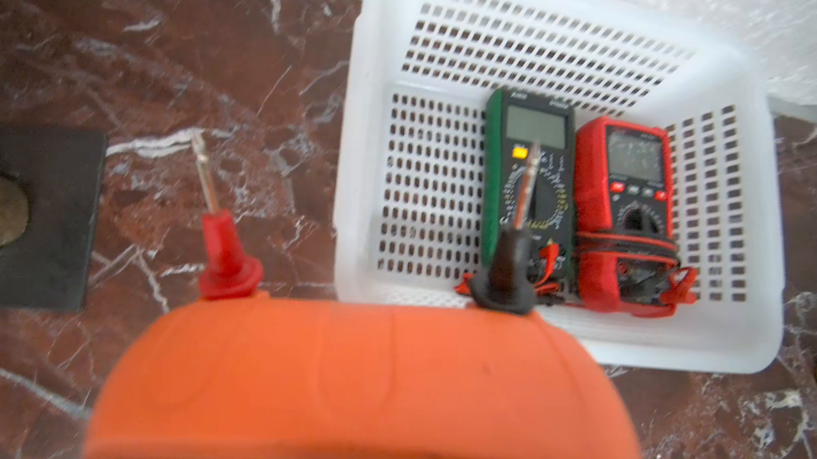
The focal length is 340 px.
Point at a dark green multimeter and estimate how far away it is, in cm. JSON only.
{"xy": [526, 117], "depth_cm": 32.9}
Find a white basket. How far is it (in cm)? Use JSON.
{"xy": [463, 26], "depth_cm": 28.6}
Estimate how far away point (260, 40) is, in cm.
33.0
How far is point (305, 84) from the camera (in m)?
0.33
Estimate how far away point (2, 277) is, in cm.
26.8
